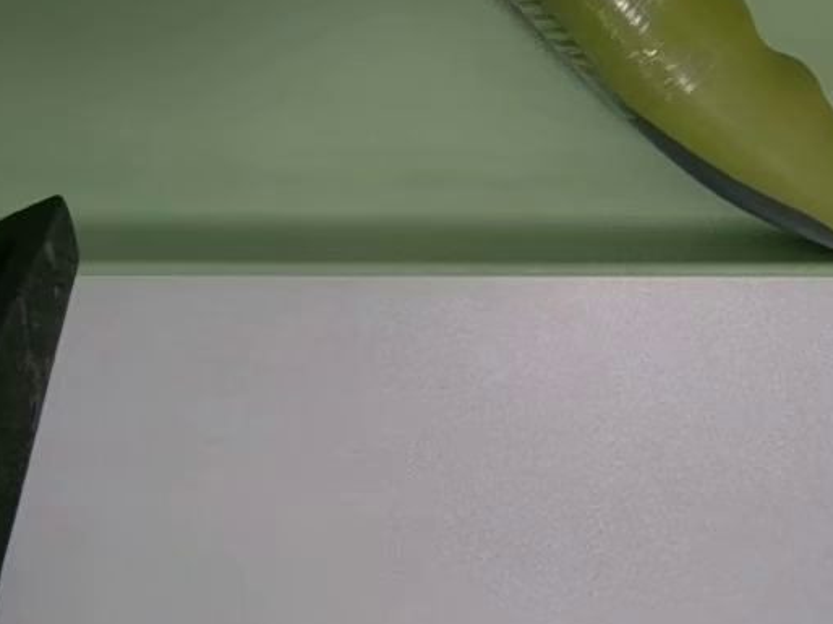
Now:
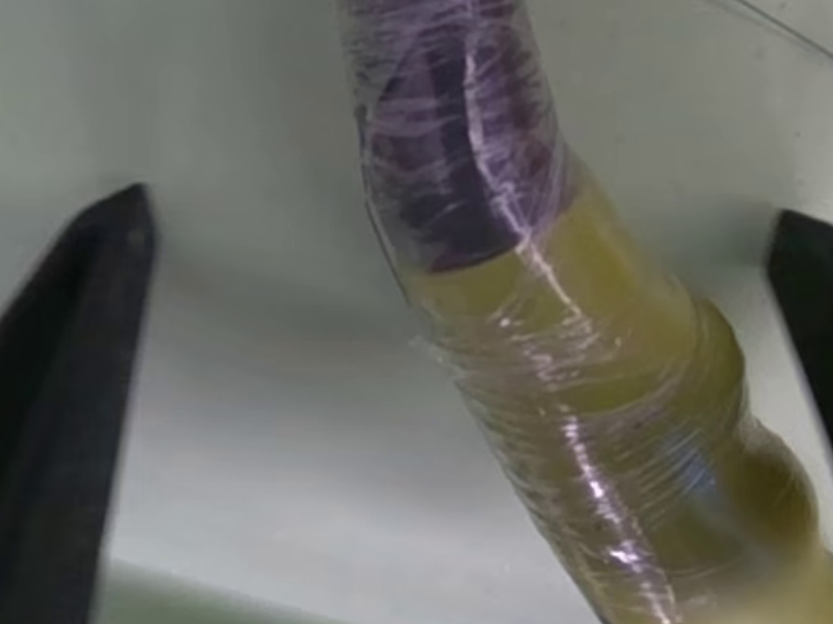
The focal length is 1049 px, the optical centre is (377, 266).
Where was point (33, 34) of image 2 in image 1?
out of view
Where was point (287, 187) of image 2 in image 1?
out of view
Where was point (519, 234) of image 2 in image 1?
out of view
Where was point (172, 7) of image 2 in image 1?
out of view
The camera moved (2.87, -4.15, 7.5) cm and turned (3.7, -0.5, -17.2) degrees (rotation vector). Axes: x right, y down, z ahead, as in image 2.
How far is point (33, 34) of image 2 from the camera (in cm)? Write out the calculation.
In image 1: out of view, so can't triangulate
Depth ≈ 12.0 cm
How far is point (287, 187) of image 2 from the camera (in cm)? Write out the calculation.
In image 1: out of view, so can't triangulate
Depth ≈ 12.6 cm
